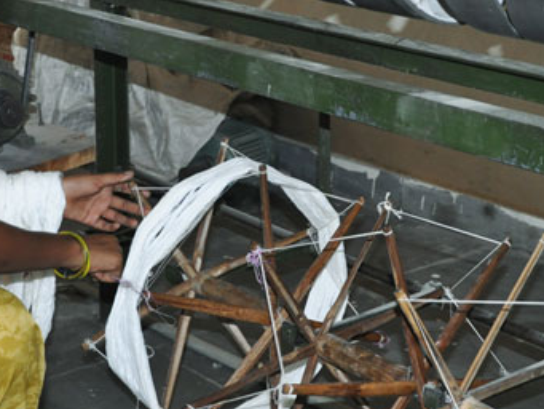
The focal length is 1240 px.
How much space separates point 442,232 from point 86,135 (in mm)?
1382

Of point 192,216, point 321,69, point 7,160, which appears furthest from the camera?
point 7,160

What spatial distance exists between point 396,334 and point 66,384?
3.06ft

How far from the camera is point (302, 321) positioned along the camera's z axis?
7.70ft

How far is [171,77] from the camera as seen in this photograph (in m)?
4.73

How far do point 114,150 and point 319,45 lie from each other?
0.88 m

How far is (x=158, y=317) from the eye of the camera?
10.6 ft

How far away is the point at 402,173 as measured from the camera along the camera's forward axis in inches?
183

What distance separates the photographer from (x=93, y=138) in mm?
4636

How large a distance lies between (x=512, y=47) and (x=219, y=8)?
1.81 meters

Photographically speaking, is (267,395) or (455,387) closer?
(455,387)

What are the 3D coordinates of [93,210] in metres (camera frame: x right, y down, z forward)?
(-0.32, 0.01, 2.19)

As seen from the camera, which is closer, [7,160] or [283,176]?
[283,176]

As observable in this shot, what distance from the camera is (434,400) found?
2.03 metres

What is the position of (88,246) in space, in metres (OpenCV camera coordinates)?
(-0.29, 0.07, 1.98)

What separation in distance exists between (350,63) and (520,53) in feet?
2.61

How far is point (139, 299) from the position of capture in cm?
231

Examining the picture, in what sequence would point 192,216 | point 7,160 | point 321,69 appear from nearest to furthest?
point 321,69 < point 192,216 < point 7,160

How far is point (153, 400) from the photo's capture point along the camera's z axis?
7.45ft

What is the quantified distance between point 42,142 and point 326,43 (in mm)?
2376

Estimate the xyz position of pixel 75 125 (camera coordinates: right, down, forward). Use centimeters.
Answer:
(-79, -32, 496)

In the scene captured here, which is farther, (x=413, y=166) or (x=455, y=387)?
(x=413, y=166)

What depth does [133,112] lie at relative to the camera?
485cm
